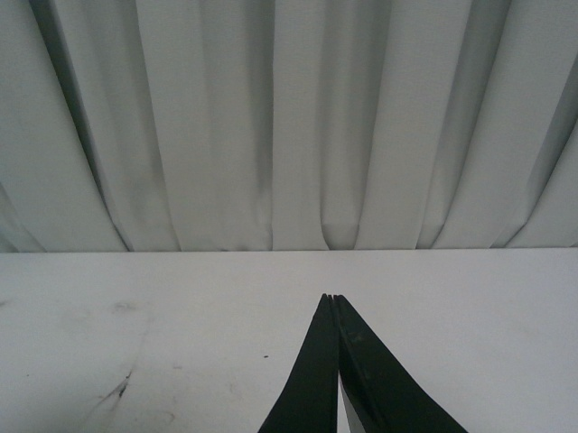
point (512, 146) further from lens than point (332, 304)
yes
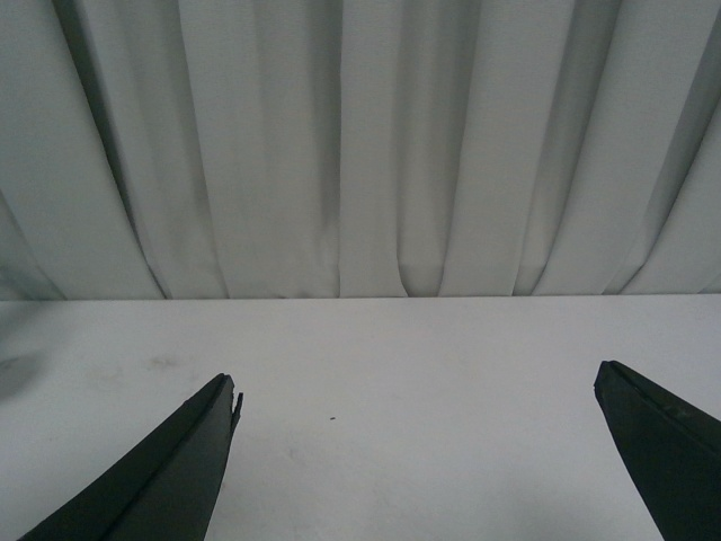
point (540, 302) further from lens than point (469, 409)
yes
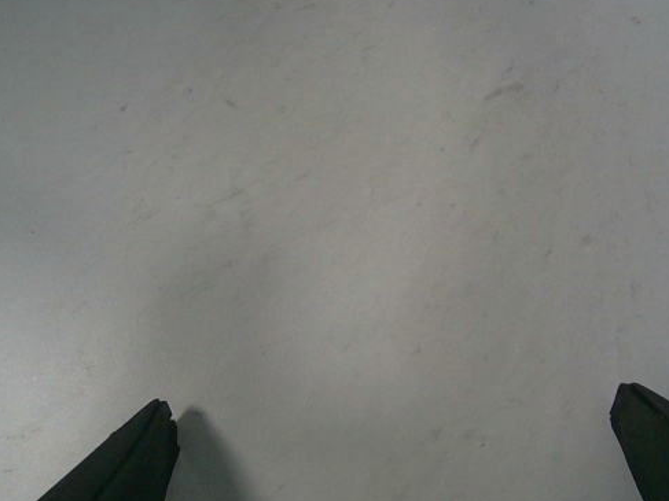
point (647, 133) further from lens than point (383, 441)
yes
